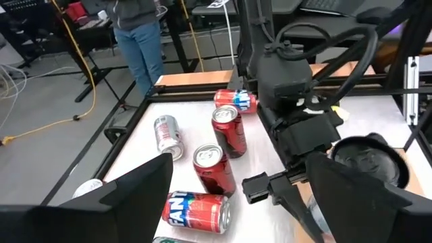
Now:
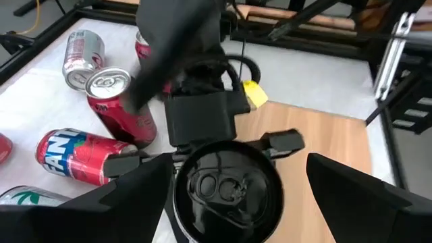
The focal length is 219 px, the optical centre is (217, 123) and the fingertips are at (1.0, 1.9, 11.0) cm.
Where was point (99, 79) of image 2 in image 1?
[200, 153]
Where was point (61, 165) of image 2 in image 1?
[181, 218]
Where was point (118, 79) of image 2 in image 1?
[213, 151]
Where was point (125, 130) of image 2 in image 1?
[219, 186]
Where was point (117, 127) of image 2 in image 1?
[214, 184]
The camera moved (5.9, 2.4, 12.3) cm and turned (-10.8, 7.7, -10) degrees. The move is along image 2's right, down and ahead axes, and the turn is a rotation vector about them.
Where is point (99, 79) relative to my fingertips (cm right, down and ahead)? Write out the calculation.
Match in image 1: (200, 153)
Lens distortion: small
Without the rotation = (200, 153) rotated by (10.8, -7.7, 10) degrees = (169, 106)
Shift in x = 169 − 99 = 70 px
Pixels from centre = 169 − 217 = -48 px
Depth = (focal length × move right − pixels from centre × move ahead) ÷ shift = (219 × 5.9 − (-48) × 12.3) ÷ 70 = (1292.1 − (-590.4)) ÷ 70 = 1882.5 ÷ 70 = 26.9 cm
Right of the camera ≈ -14.7 cm
Down from the camera ≈ -5.5 cm
From the fingertips = (right, down, depth) − fingertips = (-14.7, -5.5, 26.9) − (1.0, 1.9, 11.0) = (-15.7, -7.4, 15.9) cm
Would closing now pinch that exact spot? no
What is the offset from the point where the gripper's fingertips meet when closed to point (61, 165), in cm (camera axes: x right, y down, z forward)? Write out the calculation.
Match in image 1: (181, 218)
Lens distortion: small
Without the rotation = (181, 218) rotated by (10.8, -7.7, 10) degrees = (141, 165)
Shift in x = 141 − 61 = 80 px
Pixels from centre = 141 − 217 = -76 px
Depth = (focal length × move right − pixels from centre × move ahead) ÷ shift = (219 × 5.9 − (-76) × 12.3) ÷ 80 = (1292.1 − (-934.8)) ÷ 80 = 2226.9 ÷ 80 = 27.8 cm
Right of the camera ≈ -20.2 cm
Down from the camera ≈ 5.3 cm
From the fingertips = (right, down, depth) − fingertips = (-20.2, 5.3, 27.8) − (1.0, 1.9, 11.0) = (-21.2, 3.4, 16.8) cm
Would closing now pinch that exact spot? no
